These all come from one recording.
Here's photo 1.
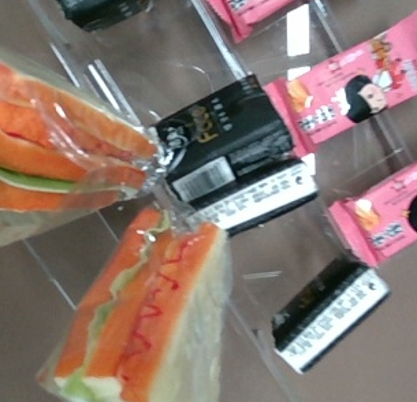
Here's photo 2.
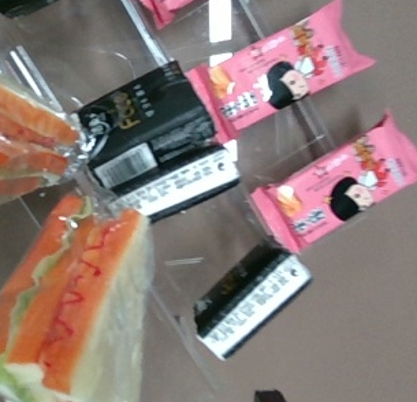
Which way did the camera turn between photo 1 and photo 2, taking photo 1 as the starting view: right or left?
Right
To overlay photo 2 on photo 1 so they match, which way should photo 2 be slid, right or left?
Right
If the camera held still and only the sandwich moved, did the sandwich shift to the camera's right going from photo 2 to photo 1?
Yes
